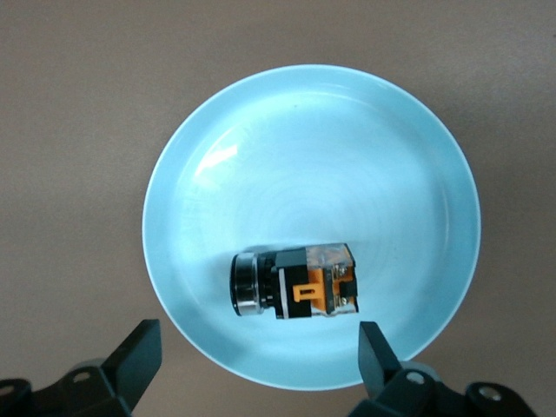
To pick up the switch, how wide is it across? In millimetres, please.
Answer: 38 mm.
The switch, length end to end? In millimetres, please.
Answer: 66 mm.
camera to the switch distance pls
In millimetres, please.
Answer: 175 mm.
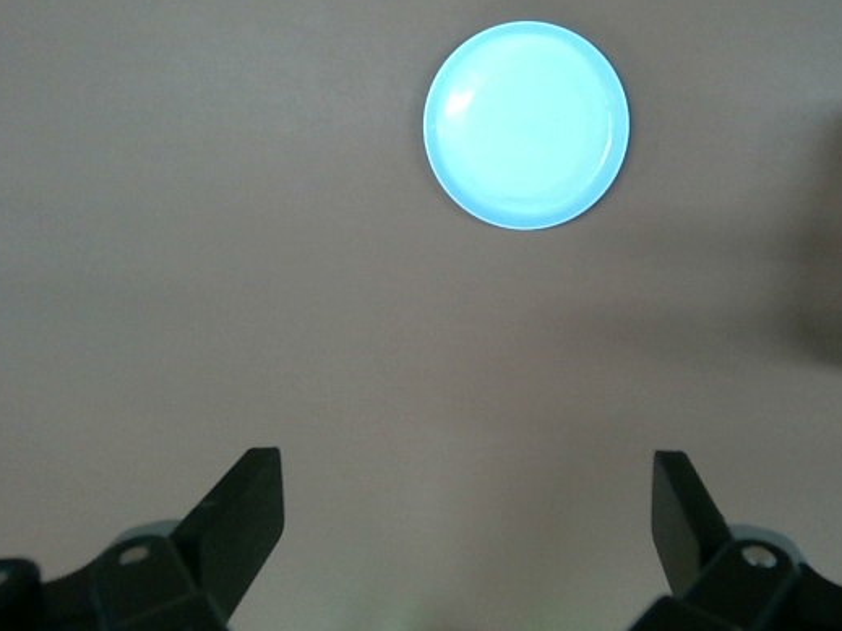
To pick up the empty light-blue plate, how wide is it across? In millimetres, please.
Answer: 185 mm.
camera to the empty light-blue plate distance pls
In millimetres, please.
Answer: 579 mm.
